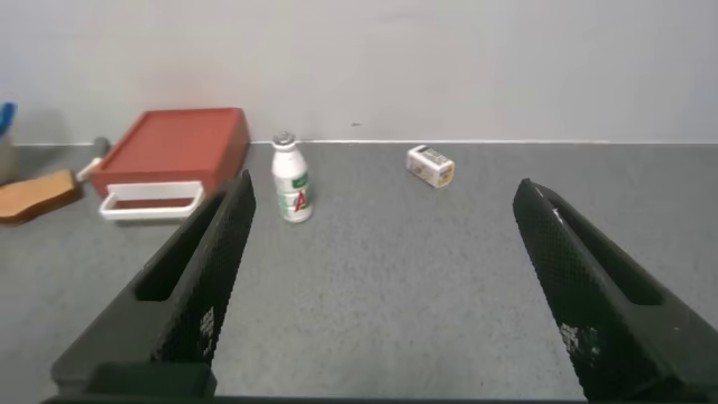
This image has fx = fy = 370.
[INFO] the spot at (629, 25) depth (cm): 60.8
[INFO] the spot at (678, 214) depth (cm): 57.8
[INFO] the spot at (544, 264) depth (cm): 9.9
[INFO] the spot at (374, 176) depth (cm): 66.9
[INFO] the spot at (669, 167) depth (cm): 67.3
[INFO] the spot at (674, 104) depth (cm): 69.5
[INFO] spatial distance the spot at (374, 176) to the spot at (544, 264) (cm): 57.5
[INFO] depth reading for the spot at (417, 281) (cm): 49.1
